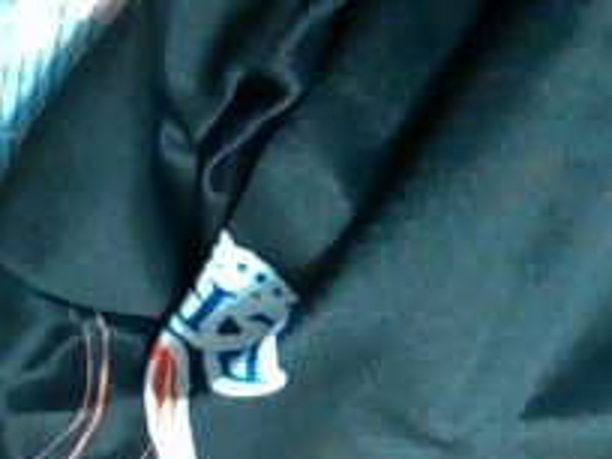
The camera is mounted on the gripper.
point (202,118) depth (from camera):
14.0 centimeters
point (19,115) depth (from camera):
14.6 centimeters
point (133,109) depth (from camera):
14.2 centimeters
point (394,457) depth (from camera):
17.3 centimeters
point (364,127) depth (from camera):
14.5 centimeters
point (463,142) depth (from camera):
14.3 centimeters
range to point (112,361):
16.5 centimeters
